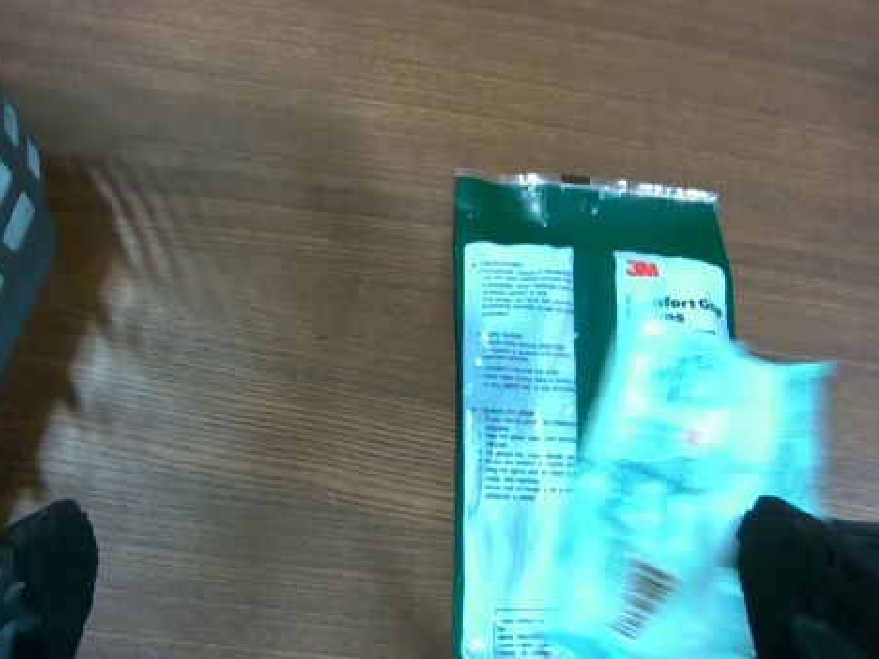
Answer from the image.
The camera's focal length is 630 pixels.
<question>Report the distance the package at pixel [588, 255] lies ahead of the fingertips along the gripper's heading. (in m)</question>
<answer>0.207 m.</answer>
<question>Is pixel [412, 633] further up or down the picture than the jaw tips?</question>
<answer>Down.</answer>
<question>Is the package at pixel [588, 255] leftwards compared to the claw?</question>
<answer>No.</answer>
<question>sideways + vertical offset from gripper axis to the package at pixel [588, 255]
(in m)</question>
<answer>0.079 m right, 0.033 m down.</answer>
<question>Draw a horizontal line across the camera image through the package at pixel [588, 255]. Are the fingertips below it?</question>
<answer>Yes.</answer>
